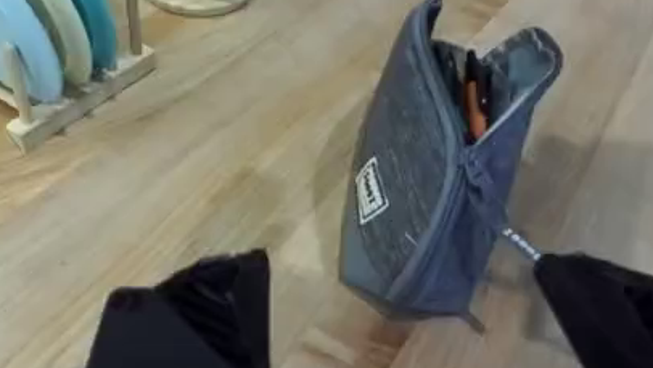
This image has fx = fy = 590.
> Distance of the surface at [521, 262] from the lens?
(A) 15.0 inches
(B) 27.2 inches
(A)
> Compute the depth of the blue-grey pencil pouch at [438, 167] in camera coordinates.
(A) 24.1 inches
(B) 11.8 inches
(C) 2.8 inches
(D) 5.8 inches
(B)
> What's nearer the camera in this picture, the plate rack at [20, 84] or the surface at [171, 53]?
(A) the plate rack at [20, 84]
(B) the surface at [171, 53]
(A)
